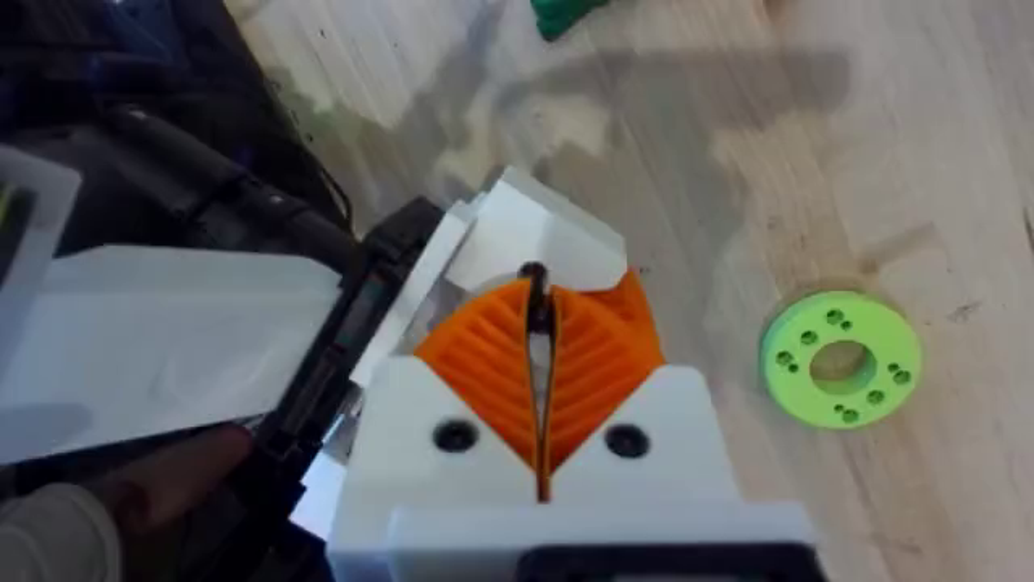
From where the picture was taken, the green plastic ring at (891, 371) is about 0.36 m away.
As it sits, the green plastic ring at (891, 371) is 0.02 m tall.
